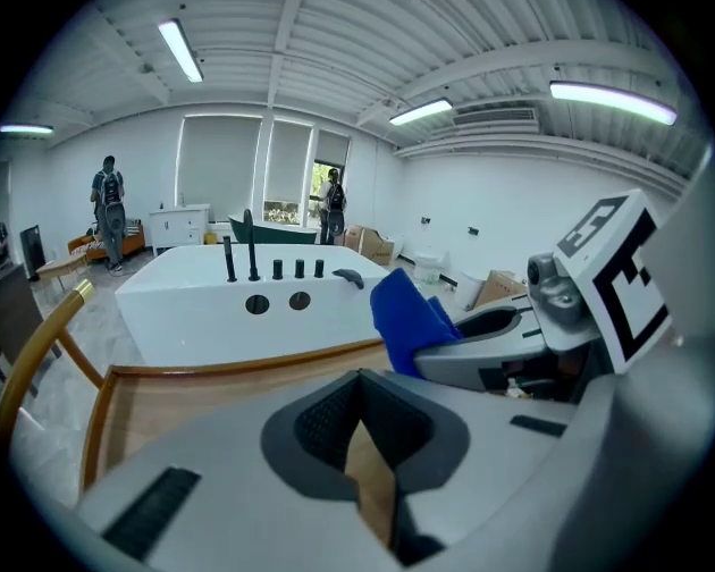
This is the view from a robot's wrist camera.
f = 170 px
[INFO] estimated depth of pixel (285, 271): 32 in
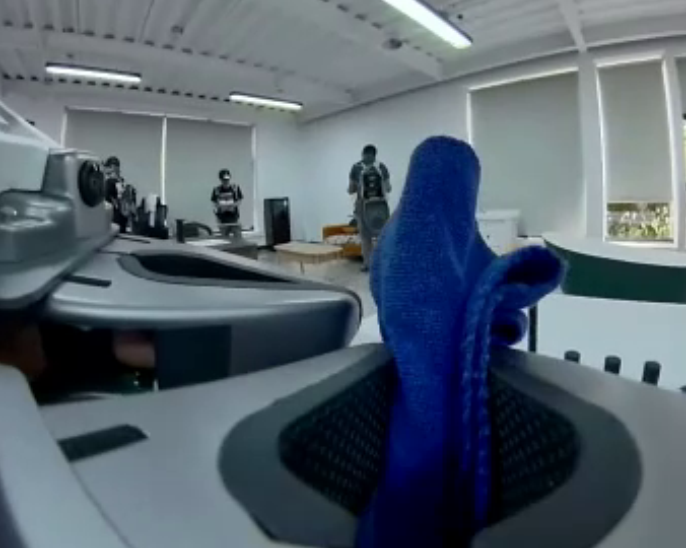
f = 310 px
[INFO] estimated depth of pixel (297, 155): 228 in
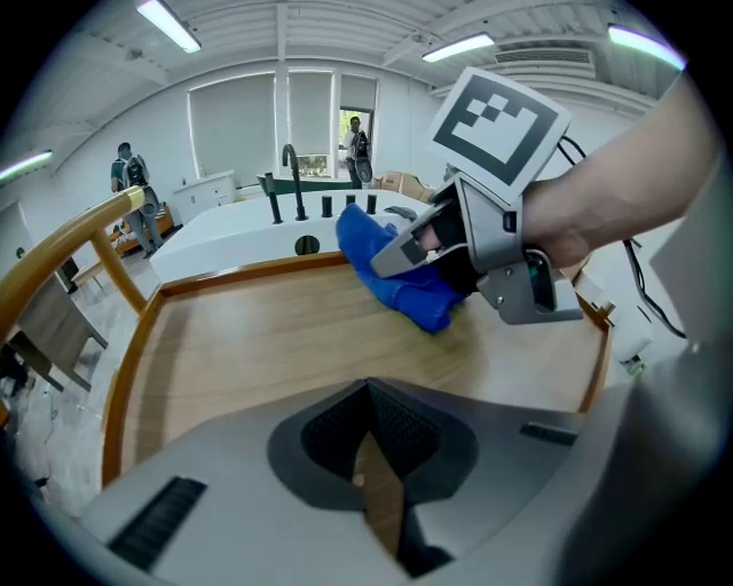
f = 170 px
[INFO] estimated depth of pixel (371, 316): 6 in
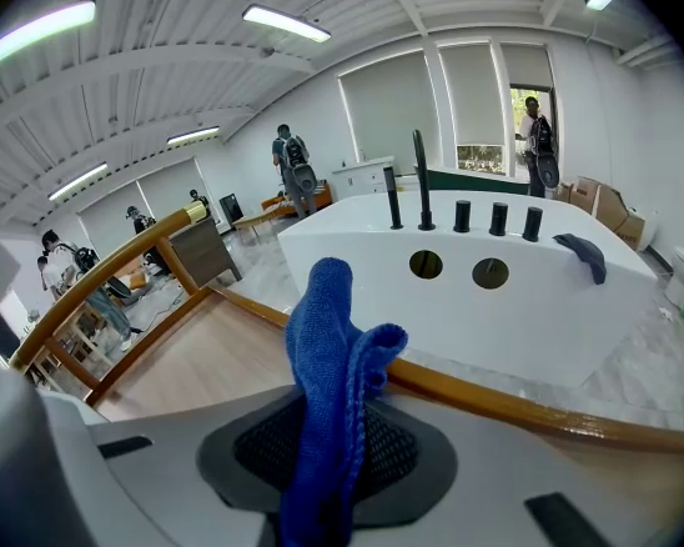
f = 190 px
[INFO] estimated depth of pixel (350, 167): 119 in
